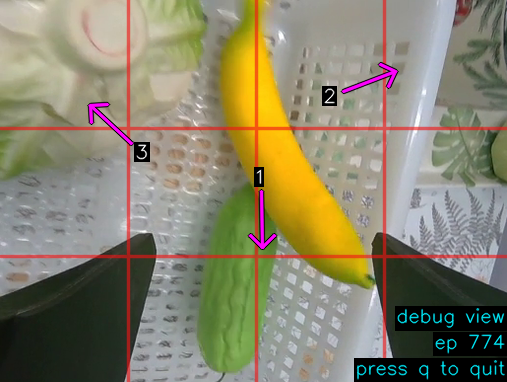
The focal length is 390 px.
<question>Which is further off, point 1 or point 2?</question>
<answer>Point 1.</answer>
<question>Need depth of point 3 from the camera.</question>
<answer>About 16.2 centimeters.</answer>
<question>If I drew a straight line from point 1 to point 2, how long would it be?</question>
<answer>About 12.8 centimeters.</answer>
